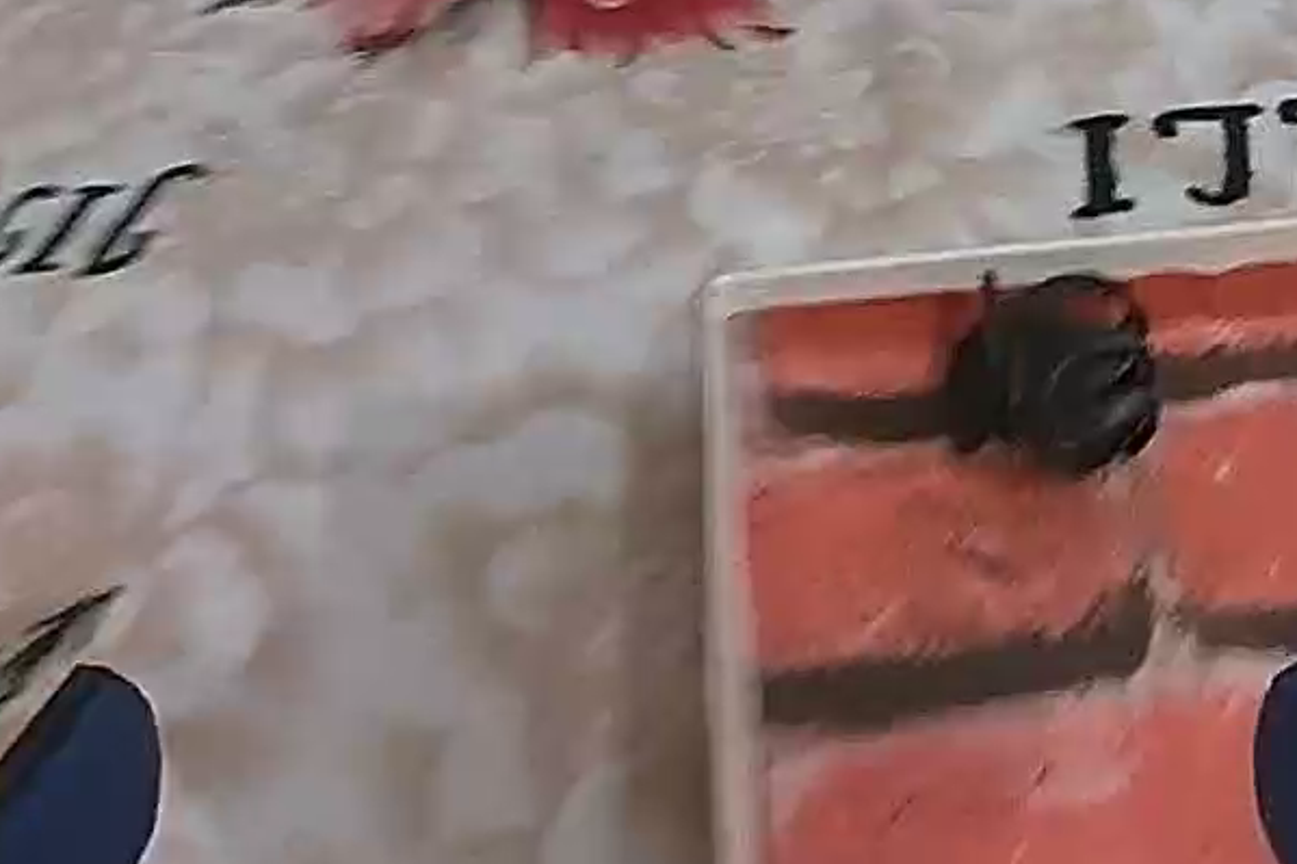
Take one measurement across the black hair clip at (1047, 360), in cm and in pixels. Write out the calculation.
Real span ≈ 4.7 cm
Edge pixels: (1039, 281), (1060, 475)
Apparent span = √((1060 - 1039)² + (475 - 281)²) = 195 px
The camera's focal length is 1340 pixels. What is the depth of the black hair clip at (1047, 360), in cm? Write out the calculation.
Distance = focal length · real span / apparent span = 1340 · 4.7 / 195 = 32.3 cm
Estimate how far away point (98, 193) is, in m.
0.468
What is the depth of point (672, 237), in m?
0.401
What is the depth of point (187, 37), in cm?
54.6
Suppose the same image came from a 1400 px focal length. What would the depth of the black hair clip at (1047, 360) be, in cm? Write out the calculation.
Distance = focal length · real span / apparent span = 1400 · 4.7 / 195 = 33.7 cm
